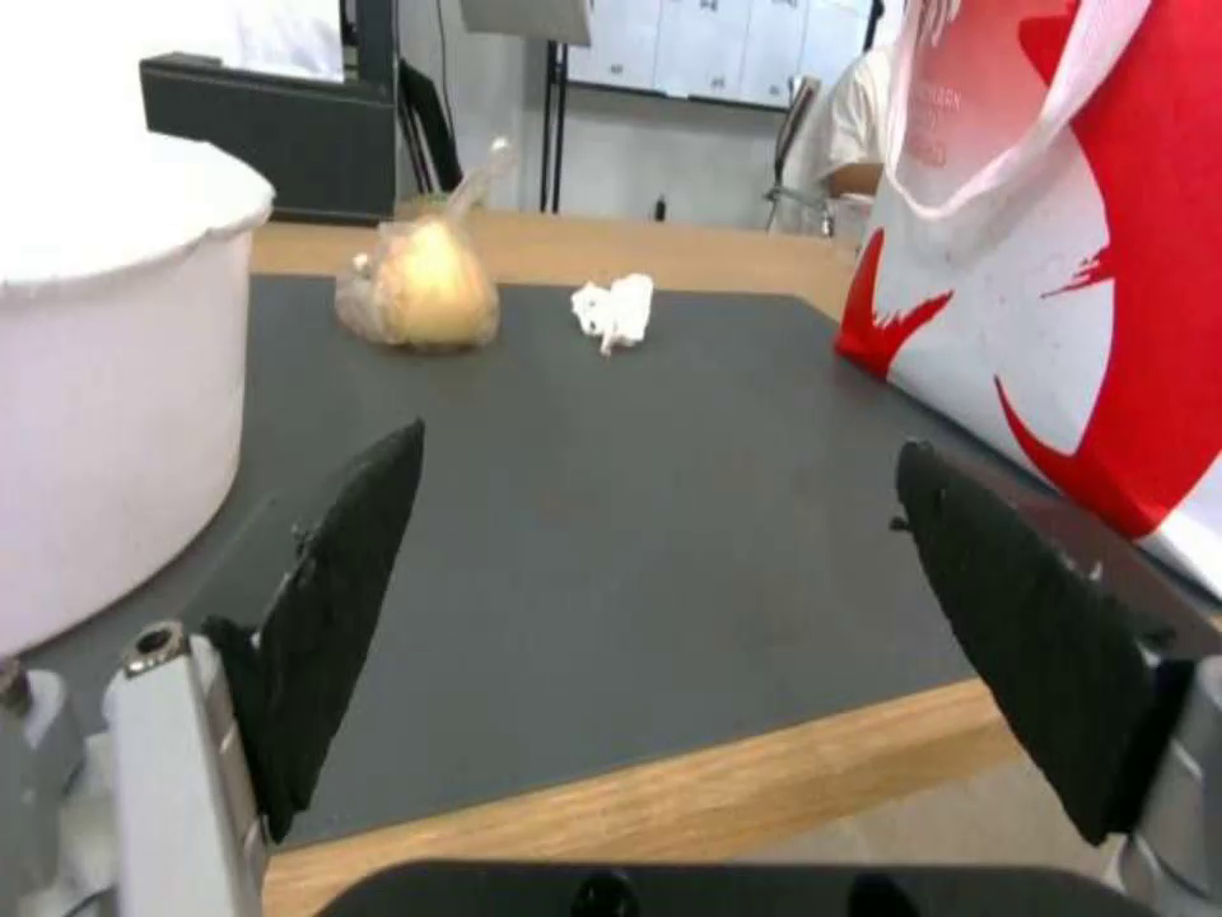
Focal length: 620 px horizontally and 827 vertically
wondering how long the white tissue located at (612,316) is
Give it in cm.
about 5.4 cm

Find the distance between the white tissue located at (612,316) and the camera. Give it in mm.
about 445 mm

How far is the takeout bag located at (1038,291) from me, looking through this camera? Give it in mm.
about 332 mm

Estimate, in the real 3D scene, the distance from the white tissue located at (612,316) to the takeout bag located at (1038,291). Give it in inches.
about 10.1 in

